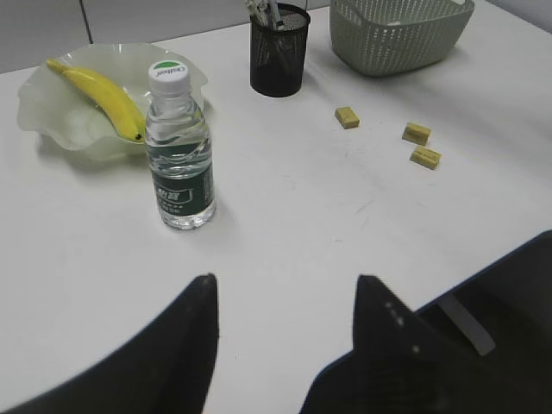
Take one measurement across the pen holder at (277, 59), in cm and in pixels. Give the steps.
Real size ≈ 7.7 cm
Opposite edges: (250, 46), (304, 54)
Apparent size = √((304 − 250)² + (54 − 46)²) = 55 px
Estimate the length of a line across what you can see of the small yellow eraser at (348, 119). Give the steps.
Real size ≈ 3.4 cm
Opposite edges: (340, 107), (353, 127)
Apparent size = √((353 − 340)² + (127 − 107)²) = 24 px
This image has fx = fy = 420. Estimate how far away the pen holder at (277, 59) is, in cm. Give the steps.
Distance from the camera = focal length × real size ÷ apparent size = 420 × 7.7 ÷ 55 = 58.8 cm
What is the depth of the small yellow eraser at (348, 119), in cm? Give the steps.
Distance from the camera = focal length × real size ÷ apparent size = 420 × 3.4 ÷ 24 = 59.5 cm
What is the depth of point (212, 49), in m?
0.696
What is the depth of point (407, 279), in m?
0.415
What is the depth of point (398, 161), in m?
0.534
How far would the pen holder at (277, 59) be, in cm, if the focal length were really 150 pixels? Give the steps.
Distance from the camera = focal length × real size ÷ apparent size = 150 × 7.7 ÷ 55 = 21.0 cm
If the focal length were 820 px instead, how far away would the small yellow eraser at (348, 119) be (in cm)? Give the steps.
Distance from the camera = focal length × real size ÷ apparent size = 820 × 3.4 ÷ 24 = 116.2 cm
